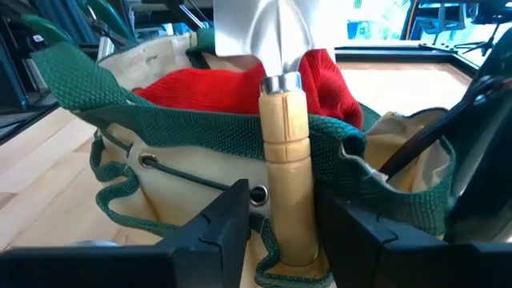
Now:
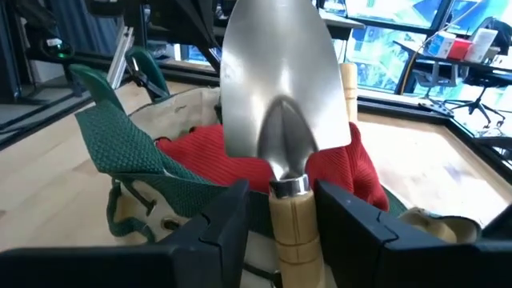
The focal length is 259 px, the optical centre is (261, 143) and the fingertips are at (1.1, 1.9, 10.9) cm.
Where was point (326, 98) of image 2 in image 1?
out of view
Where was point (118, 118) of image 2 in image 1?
[75, 55]
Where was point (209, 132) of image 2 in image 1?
[178, 74]
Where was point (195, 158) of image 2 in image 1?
[167, 100]
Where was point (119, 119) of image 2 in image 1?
[76, 56]
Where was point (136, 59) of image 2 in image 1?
[92, 8]
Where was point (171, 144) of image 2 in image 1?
[143, 91]
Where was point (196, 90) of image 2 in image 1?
[164, 39]
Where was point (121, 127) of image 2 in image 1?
[79, 63]
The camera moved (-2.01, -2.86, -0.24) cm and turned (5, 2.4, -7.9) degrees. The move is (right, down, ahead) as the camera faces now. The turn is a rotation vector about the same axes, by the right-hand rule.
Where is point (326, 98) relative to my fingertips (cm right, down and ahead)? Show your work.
In image 1: out of view, so can't triangulate
Estimated depth: about 8.9 cm
Right of the camera = (x - centre x) * depth / focal length = (326 - 261) * 8.9 / 259 = 2.2 cm
Down from the camera = (y - centre y) * depth / focal length = (98 - 143) * 8.9 / 259 = -1.5 cm
Offset = (right, down, depth) - fingertips = (2.2, -1.5, 8.9) - (1.1, 1.9, 10.9) = (1.1, -3.4, -2.0) cm
Between the fingers? no
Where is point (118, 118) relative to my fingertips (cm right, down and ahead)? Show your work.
In image 1: (75, 55)
Lens distortion: small
Without the rotation = (75, 55) rotated by (-5, -2.4, 7.9) degrees = (77, 52)
Shift in y = 52 - 118 = -66 px
Pixels from centre = 52 - 143 = -91 px
Depth = (focal length * move down - pixels from centre * move ahead) / shift = (259 * (-2.86) - (-91) * (-0.24)) / (-66) = (-740.74 - 21.84) / (-66) = -762.58 / (-66) = 11.6 cm
Right of the camera = (x - centre x) * depth / focal length = (118 - 261) * 11.6 / 259 = -6.4 cm
Down from the camera = (y - centre y) * depth / focal length = (118 - 143) * 11.6 / 259 = -1.1 cm
Offset = (right, down, depth) - fingertips = (-6.4, -1.1, 11.6) - (1.1, 1.9, 10.9) = (-7.5, -3.0, 0.7) cm
Between the fingers? no
